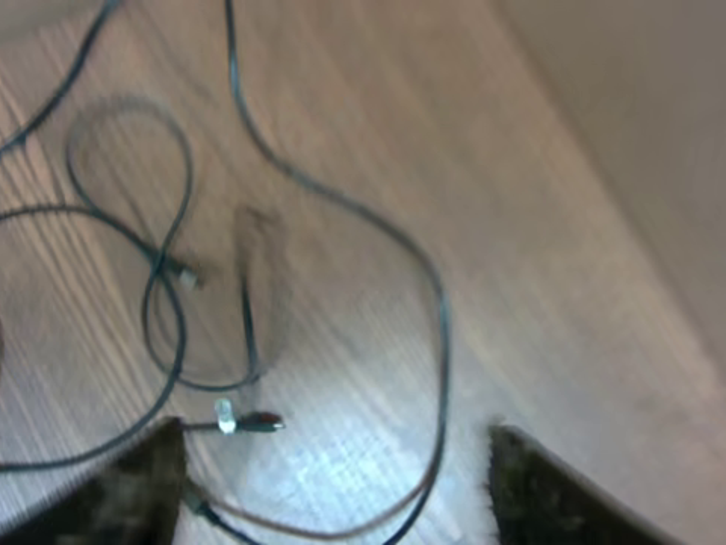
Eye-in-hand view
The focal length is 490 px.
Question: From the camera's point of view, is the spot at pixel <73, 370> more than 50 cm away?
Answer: no

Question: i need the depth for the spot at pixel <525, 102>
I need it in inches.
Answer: about 16.5 in

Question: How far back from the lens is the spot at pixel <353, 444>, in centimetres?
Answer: about 34.7 cm

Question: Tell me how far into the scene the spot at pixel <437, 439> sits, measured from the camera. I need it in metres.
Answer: about 0.359 m

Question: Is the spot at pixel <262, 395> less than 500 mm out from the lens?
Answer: yes

